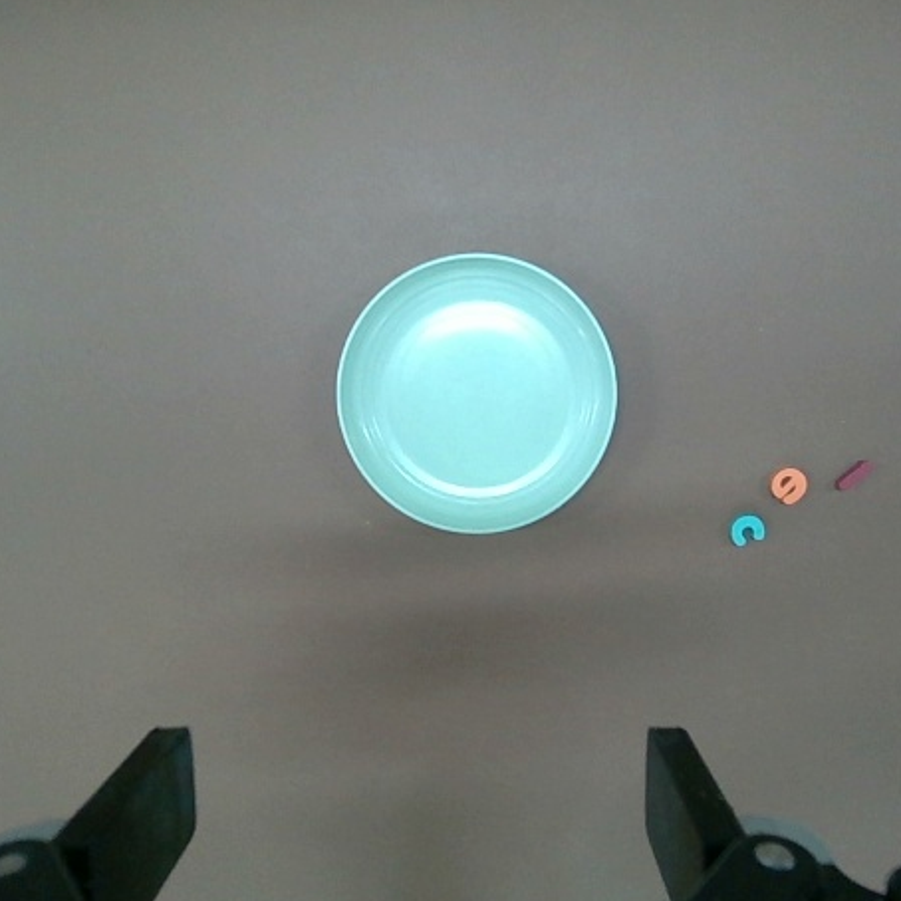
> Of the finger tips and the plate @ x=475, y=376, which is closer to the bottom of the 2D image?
the finger tips
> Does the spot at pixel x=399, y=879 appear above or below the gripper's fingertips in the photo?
below
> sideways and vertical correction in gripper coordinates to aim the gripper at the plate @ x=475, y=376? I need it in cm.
right by 1.3 cm, up by 8.3 cm
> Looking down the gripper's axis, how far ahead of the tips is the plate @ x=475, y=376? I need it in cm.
40.2 cm
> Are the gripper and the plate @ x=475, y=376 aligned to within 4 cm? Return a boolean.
false
